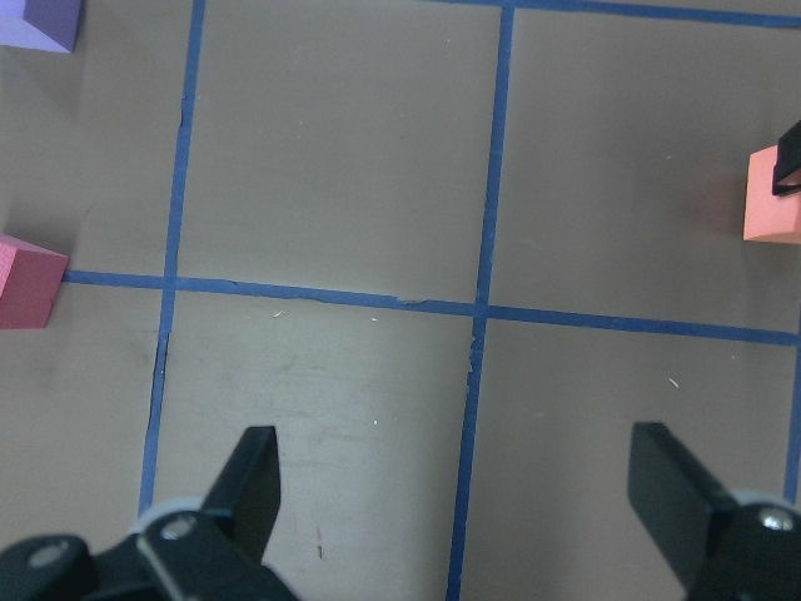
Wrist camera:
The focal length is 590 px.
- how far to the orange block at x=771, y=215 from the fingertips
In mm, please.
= 334
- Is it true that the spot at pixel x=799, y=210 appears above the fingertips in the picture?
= yes
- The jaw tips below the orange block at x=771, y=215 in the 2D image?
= yes
